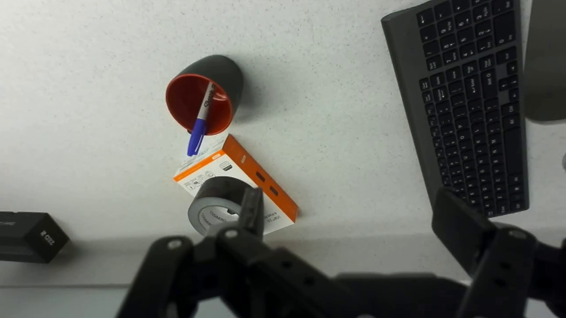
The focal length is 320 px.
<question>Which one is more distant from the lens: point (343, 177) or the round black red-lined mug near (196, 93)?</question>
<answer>point (343, 177)</answer>
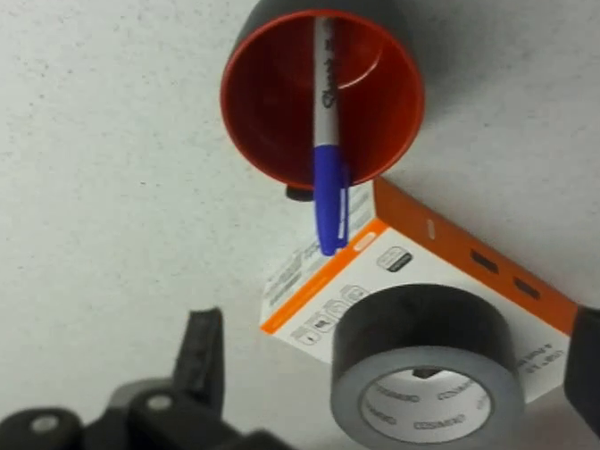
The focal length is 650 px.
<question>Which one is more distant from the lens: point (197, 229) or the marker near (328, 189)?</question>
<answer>point (197, 229)</answer>
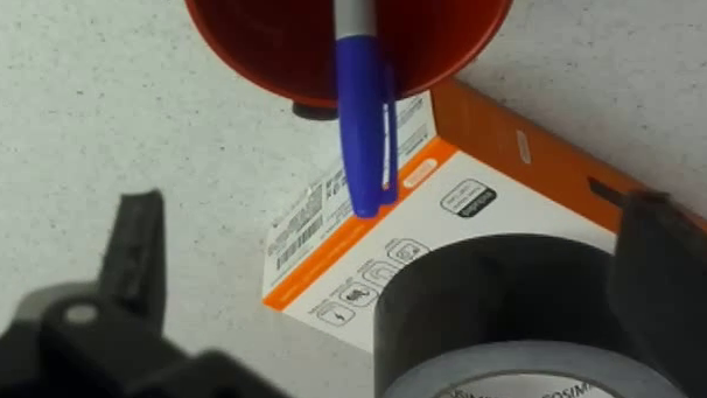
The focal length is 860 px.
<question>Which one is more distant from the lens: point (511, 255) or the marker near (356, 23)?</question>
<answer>point (511, 255)</answer>
